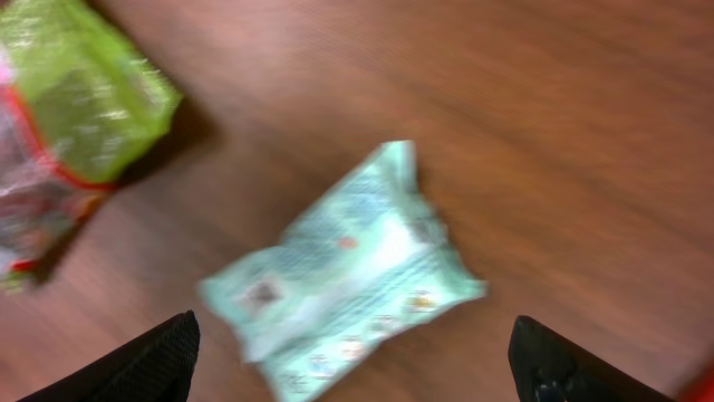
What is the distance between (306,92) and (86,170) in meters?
0.131

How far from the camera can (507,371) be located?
0.573 feet

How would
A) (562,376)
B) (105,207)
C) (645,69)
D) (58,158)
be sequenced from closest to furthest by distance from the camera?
1. (562,376)
2. (645,69)
3. (58,158)
4. (105,207)

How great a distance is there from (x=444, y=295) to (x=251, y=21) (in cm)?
18.7

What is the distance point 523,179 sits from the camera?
176 millimetres

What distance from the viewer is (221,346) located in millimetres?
208

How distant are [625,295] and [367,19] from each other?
18.7 cm

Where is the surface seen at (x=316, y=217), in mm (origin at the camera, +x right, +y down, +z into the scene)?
(-20, 9, 194)

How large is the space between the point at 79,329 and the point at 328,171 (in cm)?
19.2

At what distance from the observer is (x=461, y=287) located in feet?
0.582

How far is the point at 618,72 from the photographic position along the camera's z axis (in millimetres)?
169

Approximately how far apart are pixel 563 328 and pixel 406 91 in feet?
0.459

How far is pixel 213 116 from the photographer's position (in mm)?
215

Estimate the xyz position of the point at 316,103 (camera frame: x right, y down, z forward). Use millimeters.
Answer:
(-21, -54, 201)

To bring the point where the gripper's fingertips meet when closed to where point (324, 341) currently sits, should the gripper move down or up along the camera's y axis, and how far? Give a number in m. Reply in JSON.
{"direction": "down", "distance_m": 0.036}

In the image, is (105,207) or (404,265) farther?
(105,207)

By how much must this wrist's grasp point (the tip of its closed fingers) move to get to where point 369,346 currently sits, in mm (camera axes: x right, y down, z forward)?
(8, 40, 89)

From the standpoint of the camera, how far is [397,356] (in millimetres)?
186

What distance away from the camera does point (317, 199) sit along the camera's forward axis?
19.8 cm

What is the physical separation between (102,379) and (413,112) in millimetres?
167

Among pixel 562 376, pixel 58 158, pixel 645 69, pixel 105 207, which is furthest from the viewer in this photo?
pixel 105 207

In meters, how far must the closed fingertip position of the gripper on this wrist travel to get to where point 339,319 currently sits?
0.088

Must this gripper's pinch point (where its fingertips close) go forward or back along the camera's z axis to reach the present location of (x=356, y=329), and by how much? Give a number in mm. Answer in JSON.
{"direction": "forward", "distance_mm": 84}

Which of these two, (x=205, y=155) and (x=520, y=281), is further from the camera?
(x=205, y=155)

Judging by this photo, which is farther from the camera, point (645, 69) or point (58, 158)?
point (58, 158)

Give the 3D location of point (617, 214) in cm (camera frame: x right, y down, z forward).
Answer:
(12.3, 0.7, 16.7)

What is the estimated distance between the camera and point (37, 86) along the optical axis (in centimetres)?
20.6
